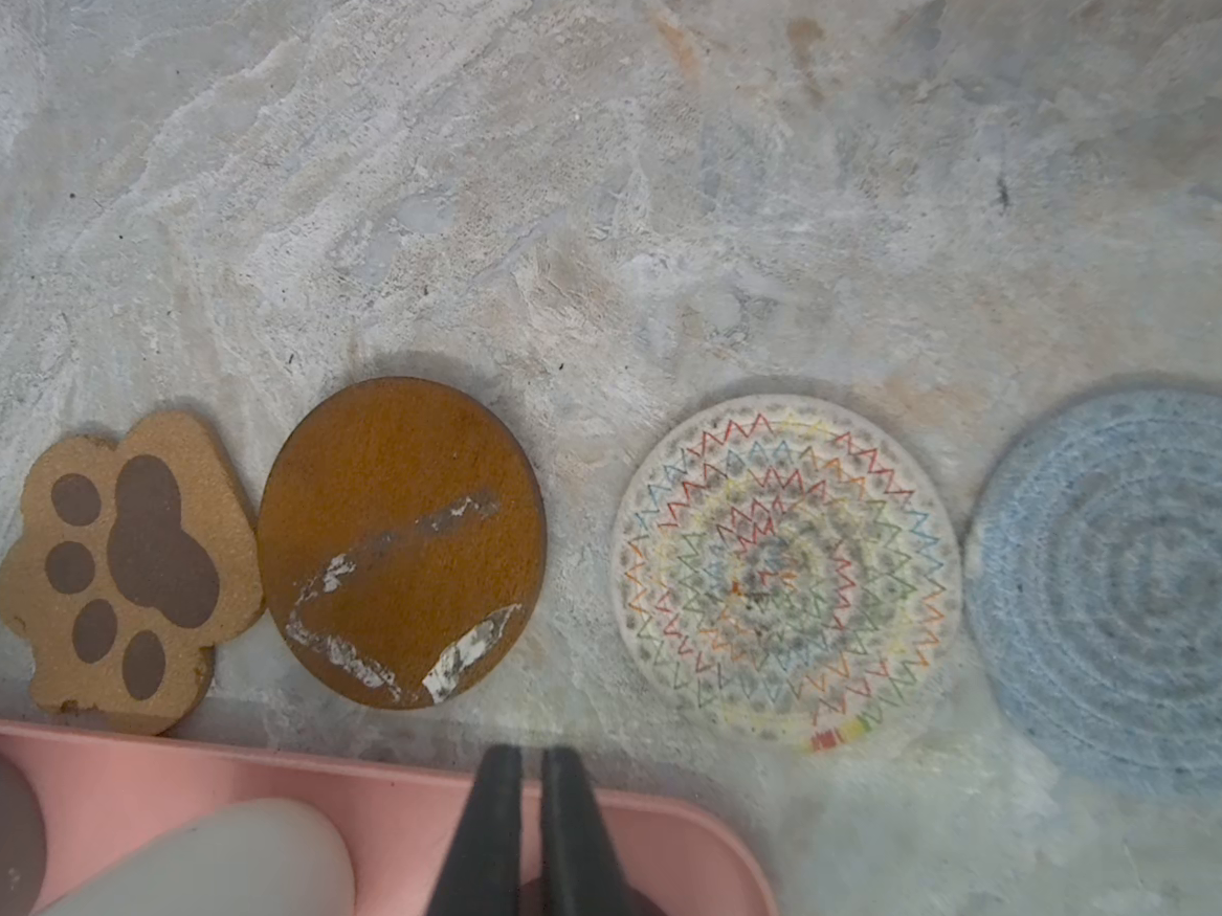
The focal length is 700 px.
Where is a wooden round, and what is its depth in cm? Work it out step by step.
Location: (405, 530)
Endpoints: (260, 543), (545, 543)
Size in the image = 545 − 260 = 285 px
Physical size ≈ 11.0 cm
Depth = focal length × physical size / size in the image = 700 × 11.0 / 285 = 27.0 cm
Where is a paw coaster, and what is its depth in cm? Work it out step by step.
Location: (126, 578)
Endpoints: (87, 436), (172, 725)
Size in the image = √((172 − 87)² + (725 − 436)²) = 301 px
Physical size ≈ 11.5 cm
Depth = focal length × physical size / size in the image = 700 × 11.5 / 301 = 26.7 cm
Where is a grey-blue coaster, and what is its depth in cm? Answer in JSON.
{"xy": [1180, 578], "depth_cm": 20.7}
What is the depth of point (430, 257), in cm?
27.2
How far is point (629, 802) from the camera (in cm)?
22.7
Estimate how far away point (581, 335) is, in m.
0.26
